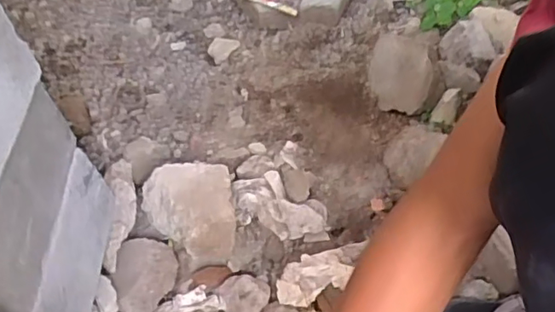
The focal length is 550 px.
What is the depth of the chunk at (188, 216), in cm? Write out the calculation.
Opposite edges: (193, 162), (193, 270)
True size ≈ 12.4 cm
Apparent size = 270 - 162 = 108 px
Distance = focal length · true size / apparent size = 550 · 12.4 / 108 = 63.1 cm
